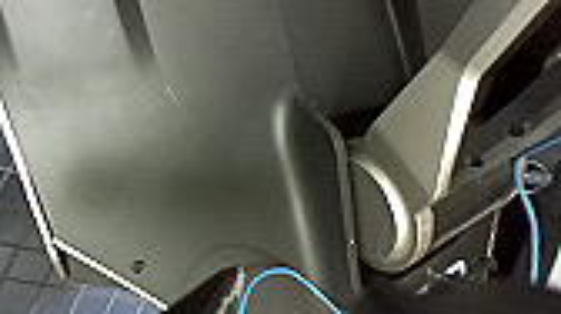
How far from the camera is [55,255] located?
0.206 metres

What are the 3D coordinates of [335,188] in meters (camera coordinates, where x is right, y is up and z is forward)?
(0.053, -0.021, 0.266)

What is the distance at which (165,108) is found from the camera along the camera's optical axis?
0.231m

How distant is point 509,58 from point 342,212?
16.3cm

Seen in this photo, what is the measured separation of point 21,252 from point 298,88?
0.485 metres

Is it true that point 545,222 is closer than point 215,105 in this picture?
No

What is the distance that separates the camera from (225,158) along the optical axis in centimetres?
25.5

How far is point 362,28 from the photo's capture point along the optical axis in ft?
1.187

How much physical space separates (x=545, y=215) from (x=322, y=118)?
1.164 metres

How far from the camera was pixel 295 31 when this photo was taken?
0.320 metres

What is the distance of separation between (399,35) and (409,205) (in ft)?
0.845

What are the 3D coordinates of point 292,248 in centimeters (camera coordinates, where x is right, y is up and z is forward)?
(1.5, -8.0, 28.8)

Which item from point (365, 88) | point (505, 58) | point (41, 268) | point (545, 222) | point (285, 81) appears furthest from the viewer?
point (545, 222)

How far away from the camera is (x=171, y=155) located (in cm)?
23.6

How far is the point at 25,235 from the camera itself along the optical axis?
449 millimetres

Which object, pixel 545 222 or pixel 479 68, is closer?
pixel 479 68

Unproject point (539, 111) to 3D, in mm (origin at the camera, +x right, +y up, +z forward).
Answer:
(156, 32, 176)

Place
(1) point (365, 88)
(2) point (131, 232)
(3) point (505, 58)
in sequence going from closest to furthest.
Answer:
(3) point (505, 58), (2) point (131, 232), (1) point (365, 88)

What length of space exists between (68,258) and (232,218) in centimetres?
12.2

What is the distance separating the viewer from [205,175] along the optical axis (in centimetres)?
24.8

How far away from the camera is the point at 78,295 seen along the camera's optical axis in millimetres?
496

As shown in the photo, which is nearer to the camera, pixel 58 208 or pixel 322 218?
pixel 58 208

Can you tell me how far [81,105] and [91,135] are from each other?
21 millimetres
